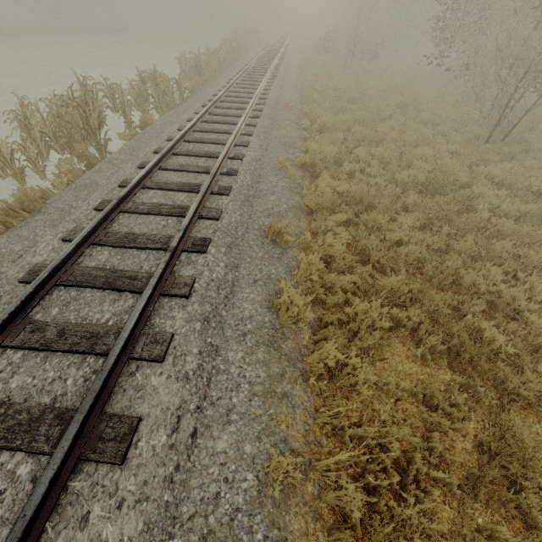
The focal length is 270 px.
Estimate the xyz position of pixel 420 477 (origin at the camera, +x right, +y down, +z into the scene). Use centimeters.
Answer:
(162, 223, 293)

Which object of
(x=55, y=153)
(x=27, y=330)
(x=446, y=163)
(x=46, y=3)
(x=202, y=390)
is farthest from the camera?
(x=46, y=3)

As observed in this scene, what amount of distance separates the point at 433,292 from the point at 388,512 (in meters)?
2.90

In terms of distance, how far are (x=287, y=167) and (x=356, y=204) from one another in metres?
2.11

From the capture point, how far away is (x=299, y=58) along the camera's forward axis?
25500mm

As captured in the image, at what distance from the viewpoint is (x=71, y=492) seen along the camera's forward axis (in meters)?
2.31

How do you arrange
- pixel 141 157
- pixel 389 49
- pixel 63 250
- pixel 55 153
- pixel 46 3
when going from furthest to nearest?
pixel 46 3 > pixel 389 49 > pixel 55 153 > pixel 141 157 > pixel 63 250

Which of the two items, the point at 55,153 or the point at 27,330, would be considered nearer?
the point at 27,330

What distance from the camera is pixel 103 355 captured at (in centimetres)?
319

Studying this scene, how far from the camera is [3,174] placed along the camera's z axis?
7.60m

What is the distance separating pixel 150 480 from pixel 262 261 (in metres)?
3.23

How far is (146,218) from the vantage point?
5.26m

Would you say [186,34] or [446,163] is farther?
[186,34]

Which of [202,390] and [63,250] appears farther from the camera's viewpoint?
[63,250]

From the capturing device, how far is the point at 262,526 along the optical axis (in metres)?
2.34

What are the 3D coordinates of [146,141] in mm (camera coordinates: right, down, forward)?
(-3909, -4069, 8539)

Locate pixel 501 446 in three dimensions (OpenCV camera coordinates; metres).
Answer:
(2.57, 1.96, 3.02)

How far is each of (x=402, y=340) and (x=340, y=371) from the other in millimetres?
1233

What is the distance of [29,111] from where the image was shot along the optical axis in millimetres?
8250

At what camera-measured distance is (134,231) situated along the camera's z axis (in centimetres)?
496

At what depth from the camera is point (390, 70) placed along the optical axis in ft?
70.3

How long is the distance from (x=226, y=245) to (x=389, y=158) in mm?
7225
